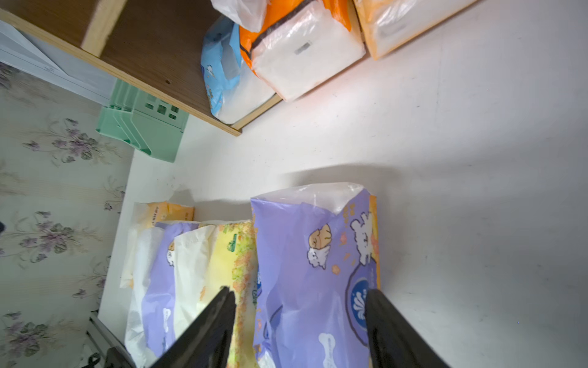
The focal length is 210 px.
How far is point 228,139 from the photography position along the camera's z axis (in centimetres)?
32.3

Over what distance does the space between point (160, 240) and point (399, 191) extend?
262mm

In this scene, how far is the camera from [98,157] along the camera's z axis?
60.2 cm

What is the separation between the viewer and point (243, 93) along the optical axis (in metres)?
0.236

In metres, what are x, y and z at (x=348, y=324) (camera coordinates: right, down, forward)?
(0.030, 0.073, 0.114)

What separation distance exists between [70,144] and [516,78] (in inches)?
34.16

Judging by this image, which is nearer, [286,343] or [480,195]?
[286,343]

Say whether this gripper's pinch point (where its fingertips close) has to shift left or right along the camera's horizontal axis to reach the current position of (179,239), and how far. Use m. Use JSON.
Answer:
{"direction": "left", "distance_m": 0.119}

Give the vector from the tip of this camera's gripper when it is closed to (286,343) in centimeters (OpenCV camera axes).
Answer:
(-0.5, 3.3, 2.1)

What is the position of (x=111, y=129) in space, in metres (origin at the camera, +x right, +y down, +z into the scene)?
(-0.475, -0.129, 0.533)

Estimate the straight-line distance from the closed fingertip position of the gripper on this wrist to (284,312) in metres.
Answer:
0.030

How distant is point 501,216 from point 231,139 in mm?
305

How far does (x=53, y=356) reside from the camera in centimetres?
50.4

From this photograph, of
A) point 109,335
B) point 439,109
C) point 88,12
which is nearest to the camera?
point 439,109

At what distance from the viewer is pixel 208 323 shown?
74 millimetres

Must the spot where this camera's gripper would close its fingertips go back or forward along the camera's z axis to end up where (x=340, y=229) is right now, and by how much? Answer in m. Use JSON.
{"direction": "forward", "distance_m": 0.030}

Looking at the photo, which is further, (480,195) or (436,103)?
(436,103)

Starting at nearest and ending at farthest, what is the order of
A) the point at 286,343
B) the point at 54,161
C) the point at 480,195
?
the point at 286,343 → the point at 480,195 → the point at 54,161

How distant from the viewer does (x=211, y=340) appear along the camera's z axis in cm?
7.4

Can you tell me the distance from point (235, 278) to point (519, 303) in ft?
0.616

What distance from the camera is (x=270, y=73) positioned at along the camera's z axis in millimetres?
195

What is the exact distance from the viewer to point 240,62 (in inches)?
8.81

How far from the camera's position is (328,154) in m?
0.211

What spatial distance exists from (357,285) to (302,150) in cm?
14.5

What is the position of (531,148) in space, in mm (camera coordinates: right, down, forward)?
(146, -20, 127)

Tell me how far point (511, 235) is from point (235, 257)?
0.194m

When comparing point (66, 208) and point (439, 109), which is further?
point (66, 208)
